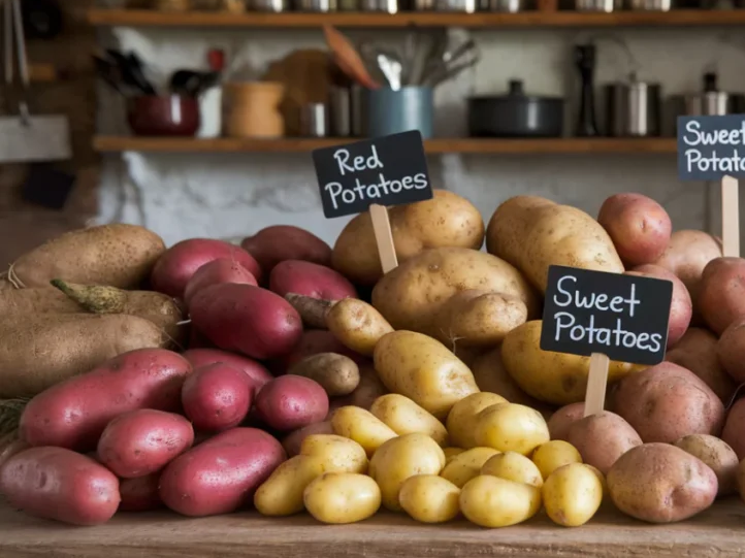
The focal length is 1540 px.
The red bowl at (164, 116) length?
0.16 m.

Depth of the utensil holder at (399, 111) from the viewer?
3.34 m.

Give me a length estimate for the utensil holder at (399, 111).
0.14 m.

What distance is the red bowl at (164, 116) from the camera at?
3.41 m.

